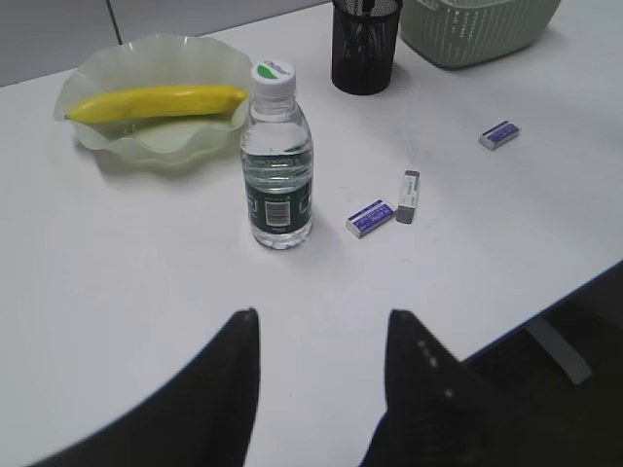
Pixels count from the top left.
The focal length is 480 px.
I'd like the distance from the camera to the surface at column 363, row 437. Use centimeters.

The surface at column 363, row 437 sits about 33.5 cm away.

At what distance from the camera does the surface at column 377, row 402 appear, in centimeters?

Approximately 35.1 cm.

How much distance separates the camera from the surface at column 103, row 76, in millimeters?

Approximately 545 mm.

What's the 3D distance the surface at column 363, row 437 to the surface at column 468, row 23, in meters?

approx 0.481 m

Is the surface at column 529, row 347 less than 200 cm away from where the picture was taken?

yes

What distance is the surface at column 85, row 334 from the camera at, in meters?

It's about 0.384 m away.

